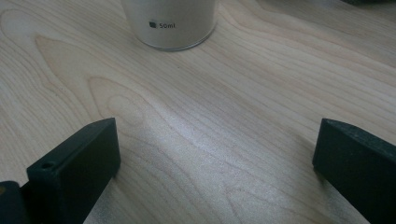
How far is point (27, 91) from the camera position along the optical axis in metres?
0.115

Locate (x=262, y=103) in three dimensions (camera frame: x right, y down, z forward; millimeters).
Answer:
(35, -5, 109)

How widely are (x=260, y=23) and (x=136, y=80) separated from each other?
9.1 cm

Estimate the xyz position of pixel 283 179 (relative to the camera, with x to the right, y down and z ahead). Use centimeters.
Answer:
(3.8, 3.0, 9.1)

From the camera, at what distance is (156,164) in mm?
94

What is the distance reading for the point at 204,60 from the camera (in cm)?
12.4

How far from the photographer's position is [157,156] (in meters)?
0.096

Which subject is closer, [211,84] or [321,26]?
[211,84]

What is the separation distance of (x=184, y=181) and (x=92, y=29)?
120mm

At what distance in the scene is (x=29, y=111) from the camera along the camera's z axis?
0.358 feet

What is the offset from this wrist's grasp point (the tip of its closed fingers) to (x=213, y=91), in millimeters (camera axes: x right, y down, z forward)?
(0, -18, 1)

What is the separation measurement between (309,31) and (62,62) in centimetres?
16.1

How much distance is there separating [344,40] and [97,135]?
15.2 centimetres

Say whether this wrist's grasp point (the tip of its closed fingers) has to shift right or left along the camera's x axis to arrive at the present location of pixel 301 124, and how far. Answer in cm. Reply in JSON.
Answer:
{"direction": "right", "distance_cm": 4.4}

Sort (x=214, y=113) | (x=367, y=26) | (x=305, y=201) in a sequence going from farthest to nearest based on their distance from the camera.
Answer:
(x=367, y=26), (x=214, y=113), (x=305, y=201)

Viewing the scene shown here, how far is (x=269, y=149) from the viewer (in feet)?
0.318

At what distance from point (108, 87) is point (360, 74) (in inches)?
5.75

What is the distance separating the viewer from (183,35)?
119 mm

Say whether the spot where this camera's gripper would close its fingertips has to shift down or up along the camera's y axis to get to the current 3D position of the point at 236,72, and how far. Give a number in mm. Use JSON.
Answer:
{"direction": "up", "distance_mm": 30}

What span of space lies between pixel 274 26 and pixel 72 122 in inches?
5.41

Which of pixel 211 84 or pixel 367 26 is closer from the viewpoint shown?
pixel 211 84

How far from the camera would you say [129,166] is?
0.309 ft

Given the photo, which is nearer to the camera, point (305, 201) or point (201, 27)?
point (305, 201)

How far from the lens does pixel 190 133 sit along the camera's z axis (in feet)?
0.333

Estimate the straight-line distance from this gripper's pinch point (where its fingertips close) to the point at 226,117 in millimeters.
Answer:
10

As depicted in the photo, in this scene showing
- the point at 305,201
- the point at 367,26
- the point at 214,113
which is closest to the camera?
the point at 305,201

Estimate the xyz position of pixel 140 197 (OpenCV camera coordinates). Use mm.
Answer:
(-25, 37, 88)
